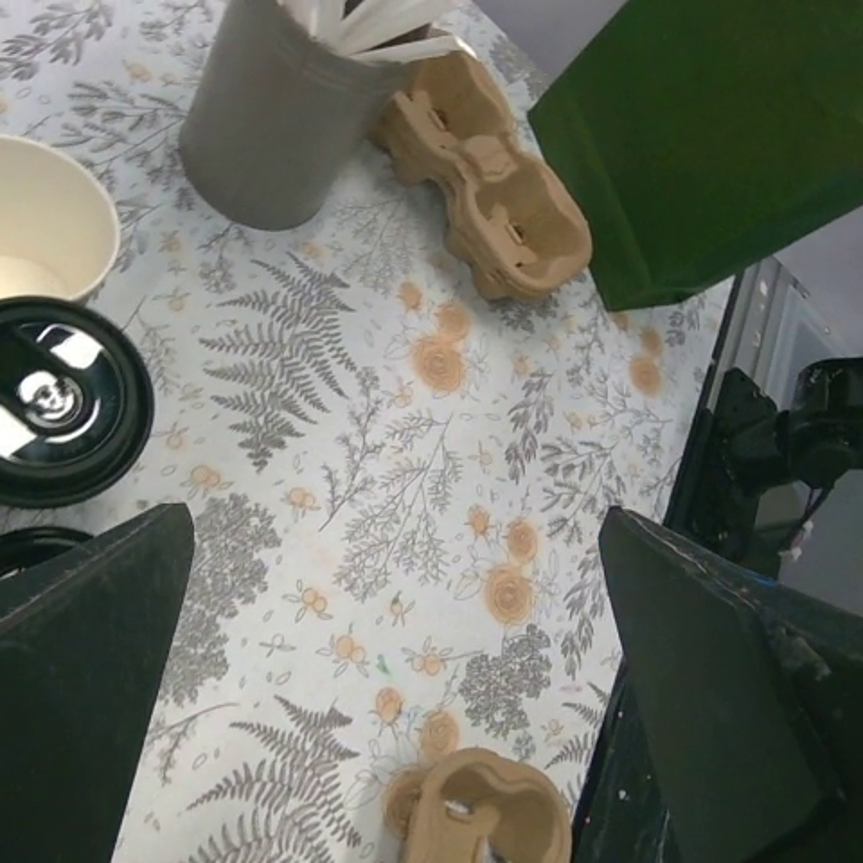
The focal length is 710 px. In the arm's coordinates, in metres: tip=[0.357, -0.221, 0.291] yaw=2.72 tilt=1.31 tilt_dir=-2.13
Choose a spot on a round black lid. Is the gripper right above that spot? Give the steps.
Round black lid: at (35, 394)
Where the gripper would land: (154, 646)
Offset right in the picture ≈ -0.078 m
Offset up in the picture ≈ 0.081 m
Picture right, in the arm's axes = (cos(yaw), sin(yaw)) = (cos(2.72), sin(2.72)) = (-0.912, 0.409)
Picture up, in the arm's axes = (-sin(yaw), cos(yaw)) = (-0.409, -0.912)
Move = offset right × picture right + offset up × picture up = -0.078 × (-0.912, 0.409) + 0.081 × (-0.409, -0.912) = (0.038, -0.106) m
Goal = tip + move = (0.357, -0.221) + (0.038, -0.106) = (0.395, -0.327) m
Length of the move = √(0.038² + (-0.106)²) = 0.113 m
Lined up (within 0.02 m)? 0.113 ≥ 0.02, so no
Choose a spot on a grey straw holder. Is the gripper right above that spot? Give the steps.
Grey straw holder: at (283, 108)
Where the gripper would land: (154, 646)
Offset right in the picture ≈ 0.007 m
Offset up in the picture ≈ 0.273 m
Picture right, in the arm's axes = (cos(yaw), sin(yaw)) = (cos(2.72), sin(2.72)) = (-0.912, 0.409)
Picture up, in the arm's axes = (-sin(yaw), cos(yaw)) = (-0.409, -0.912)
Move = offset right × picture right + offset up × picture up = 0.007 × (-0.912, 0.409) + 0.273 × (-0.409, -0.912) = (-0.118, -0.246) m
Goal = tip + move = (0.357, -0.221) + (-0.118, -0.246) = (0.239, -0.467) m
Length of the move = √((-0.118)² + (-0.246)²) = 0.273 m
Lined up (within 0.02 m)? 0.273 ≥ 0.02, so no
